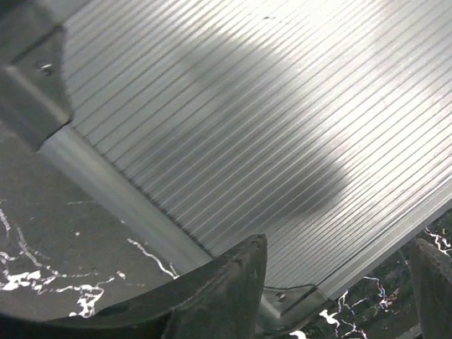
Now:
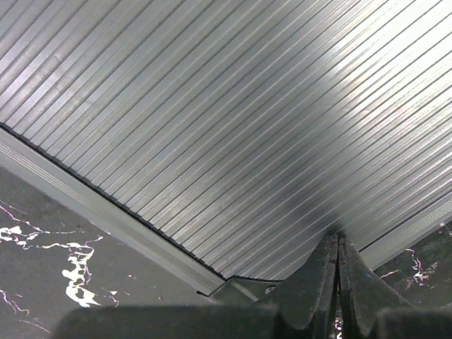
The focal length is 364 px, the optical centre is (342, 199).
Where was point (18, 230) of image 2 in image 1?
[37, 275]
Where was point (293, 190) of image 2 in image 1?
[301, 208]
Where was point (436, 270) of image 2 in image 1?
[398, 296]
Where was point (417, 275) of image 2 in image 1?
[382, 302]
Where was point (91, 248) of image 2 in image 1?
[101, 290]
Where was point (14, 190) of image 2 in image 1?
[43, 237]
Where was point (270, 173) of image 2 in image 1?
[286, 197]
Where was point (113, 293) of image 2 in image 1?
hidden
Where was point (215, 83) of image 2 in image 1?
[255, 138]
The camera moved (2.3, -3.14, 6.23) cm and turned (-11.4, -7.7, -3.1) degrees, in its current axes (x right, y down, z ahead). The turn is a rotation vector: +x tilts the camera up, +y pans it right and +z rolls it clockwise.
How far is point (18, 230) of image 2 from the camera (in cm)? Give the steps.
Match in image 1: (37, 275)
Lens distortion: too large to triangulate
Estimated depth: about 23.2 cm
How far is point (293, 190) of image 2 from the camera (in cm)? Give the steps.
Match in image 1: (301, 208)
Lens distortion: small
Corrected for the turn = (301, 208) rotated by (11.4, 7.7, 3.1) degrees = (352, 134)
Shift in x = 352 - 293 = 59 px
Pixels from centre = 352 - 342 = 10 px
Depth = (focal length * move right - pixels from centre * move ahead) / shift = (364 * 2.3 - 10 * 6.23) / 59 = (837.2 - 62.3) / 59 = 774.9 / 59 = 13.1 cm
